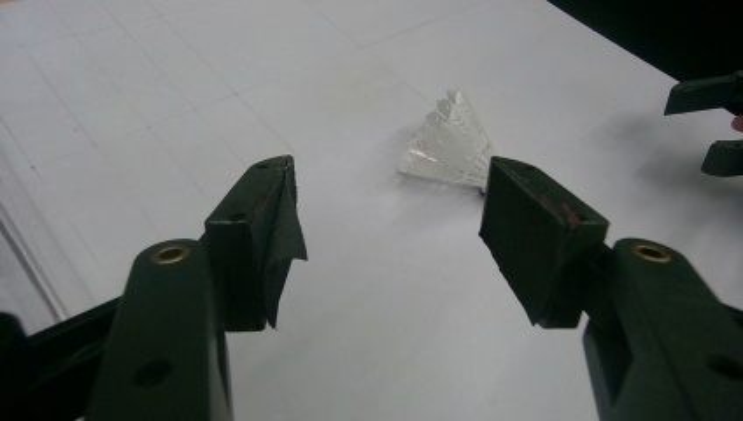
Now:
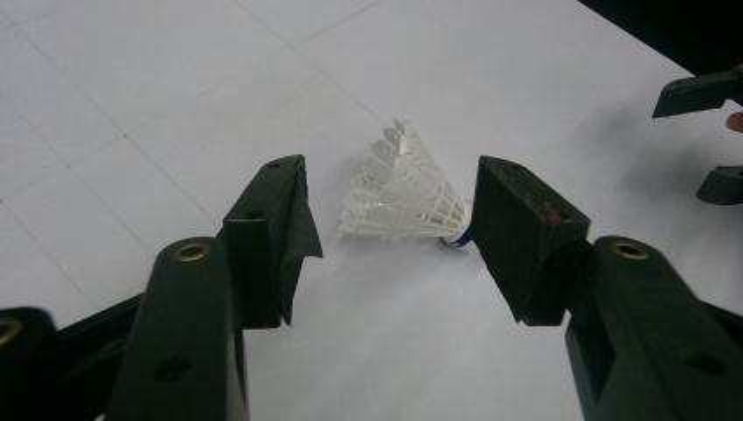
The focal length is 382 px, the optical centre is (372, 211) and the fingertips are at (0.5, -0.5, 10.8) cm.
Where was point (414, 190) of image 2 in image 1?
[458, 149]
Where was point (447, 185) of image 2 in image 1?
[488, 146]
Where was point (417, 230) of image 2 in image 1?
[460, 181]
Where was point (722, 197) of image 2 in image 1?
[724, 169]
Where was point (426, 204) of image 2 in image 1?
[468, 161]
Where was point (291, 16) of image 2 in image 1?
[361, 26]
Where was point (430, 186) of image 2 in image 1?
[472, 147]
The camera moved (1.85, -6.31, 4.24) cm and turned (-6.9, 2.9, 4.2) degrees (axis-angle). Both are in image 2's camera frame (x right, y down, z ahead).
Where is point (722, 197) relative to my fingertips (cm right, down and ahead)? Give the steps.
Match in image 1: (724, 169)
Lens distortion: small
With the camera's turn undone = (724, 169) rotated by (6.9, -2.9, -4.2) degrees = (692, 100)
Shift in y = 100 − 197 = -97 px
Pixels from centre = 100 − 211 = -111 px
Depth = (focal length × move down − pixels from centre × move ahead) / shift = (382 × (-6.31) − (-111) × 4.24) / (-97) = (-2410.42 − (-470.64)) / (-97) = -1939.78 / (-97) = 20.0 cm
Right of the camera ≈ 18.6 cm
Down from the camera ≈ -0.7 cm
From the fingertips = (right, down, depth) − fingertips = (18.6, -0.7, 20.0) − (0.5, -0.5, 10.8) = (18.1, -0.2, 9.2) cm
Between the fingers? no
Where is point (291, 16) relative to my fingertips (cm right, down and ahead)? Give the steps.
Match in image 1: (361, 26)
Lens distortion: small
With the camera's turn undone = (361, 26) rotated by (6.9, -2.9, -4.2) degrees = (324, -33)
Shift in y = -33 − 16 = -49 px
Pixels from centre = -33 − 211 = -244 px
Depth = (focal length × move down − pixels from centre × move ahead) / shift = (382 × (-6.31) − (-244) × 4.24) / (-49) = (-2410.42 − (-1034.56)) / (-49) = -1375.86 / (-49) = 28.1 cm
Right of the camera = (x − centre x) × depth / focal length = (291 − 372) × 28.1 / 382 = -6.0 cm
Down from the camera = (y − centre y) × depth / focal length = (16 − 211) × 28.1 / 382 = -14.3 cm
From the fingertips = (right, down, depth) − fingertips = (-6.0, -14.3, 28.1) − (0.5, -0.5, 10.8) = (-6.5, -13.8, 17.3) cm
Between the fingers? no
